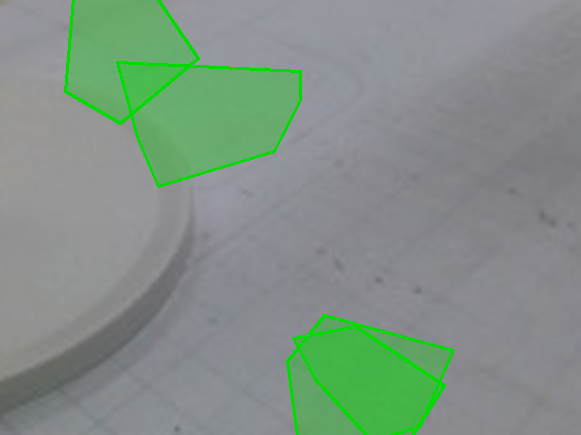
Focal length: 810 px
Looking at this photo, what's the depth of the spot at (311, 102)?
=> 40.2 cm
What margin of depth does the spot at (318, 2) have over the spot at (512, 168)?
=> 13.7 cm
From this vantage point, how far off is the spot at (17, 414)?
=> 23.8 cm
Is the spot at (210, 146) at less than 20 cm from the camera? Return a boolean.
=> false
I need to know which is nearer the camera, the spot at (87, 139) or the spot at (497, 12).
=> the spot at (87, 139)
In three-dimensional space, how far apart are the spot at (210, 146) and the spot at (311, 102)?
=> 6.4 cm
